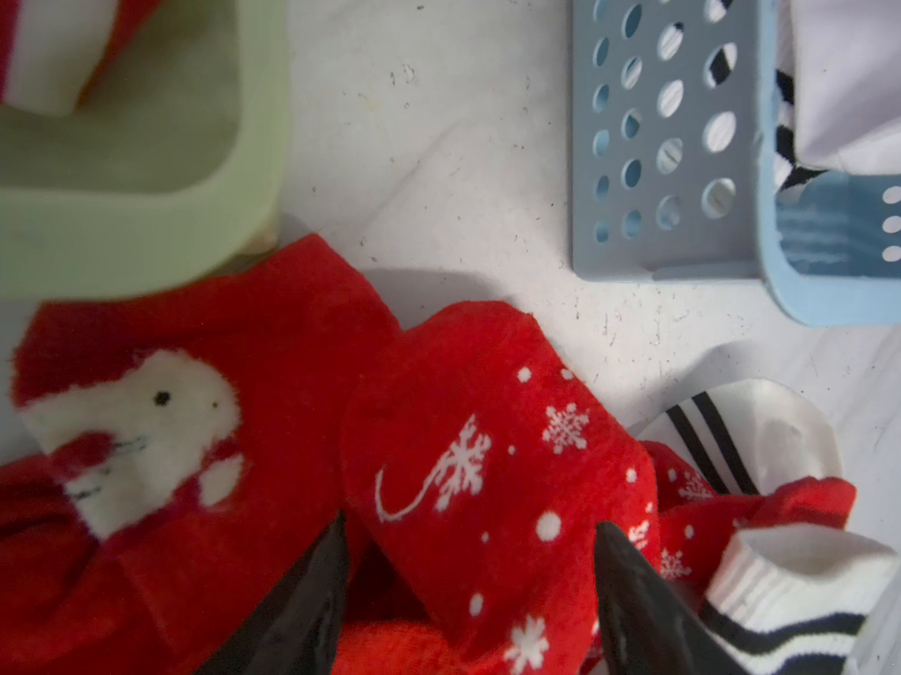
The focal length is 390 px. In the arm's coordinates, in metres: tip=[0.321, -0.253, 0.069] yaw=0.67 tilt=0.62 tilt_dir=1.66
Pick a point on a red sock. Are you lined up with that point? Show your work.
Red sock: at (470, 452)
Where the gripper would land if lowered straight down: (469, 533)
Gap right in the image ≈ 0.001 m
Gap up in the image ≈ 0.019 m
Image right, in the arm's axes = (cos(yaw), sin(yaw)) = (cos(0.67), sin(0.67)) = (0.784, 0.621)
Image up, in the arm's axes = (-sin(yaw), cos(yaw)) = (-0.621, 0.784)
Move = gap right × image right + gap up × image up = 0.001 × (0.784, 0.621) + 0.019 × (-0.621, 0.784) = (-0.011, 0.016) m
Goal = tip + move = (0.321, -0.253) + (-0.011, 0.016) = (0.310, -0.237) m
Length of the move = √((-0.011)² + 0.016²) = 0.019 m
Lined up (within 0.02 m)? 0.019 < 0.02, so yes
